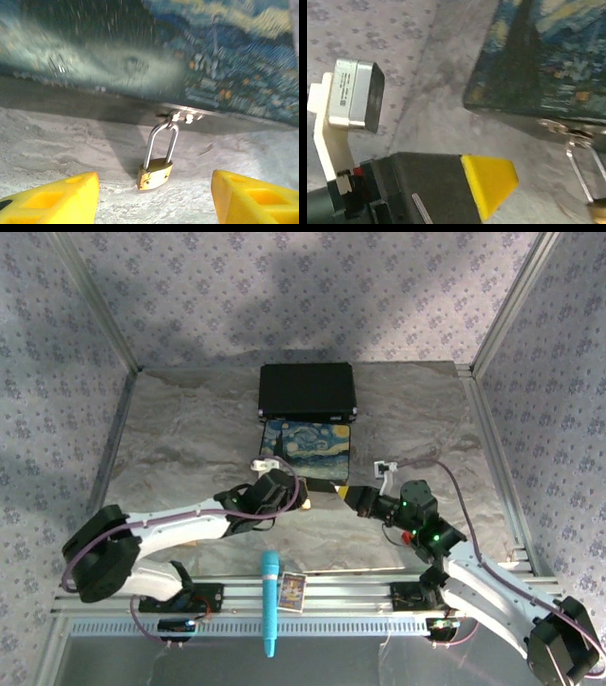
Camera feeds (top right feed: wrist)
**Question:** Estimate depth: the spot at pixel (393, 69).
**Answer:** Looks like 81.1 cm.

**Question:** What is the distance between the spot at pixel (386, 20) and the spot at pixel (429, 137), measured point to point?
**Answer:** Approximately 34.0 cm.

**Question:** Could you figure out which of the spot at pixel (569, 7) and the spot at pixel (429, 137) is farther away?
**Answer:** Looks like the spot at pixel (429, 137).

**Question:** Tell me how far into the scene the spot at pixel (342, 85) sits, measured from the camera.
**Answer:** It's about 21.7 cm away.

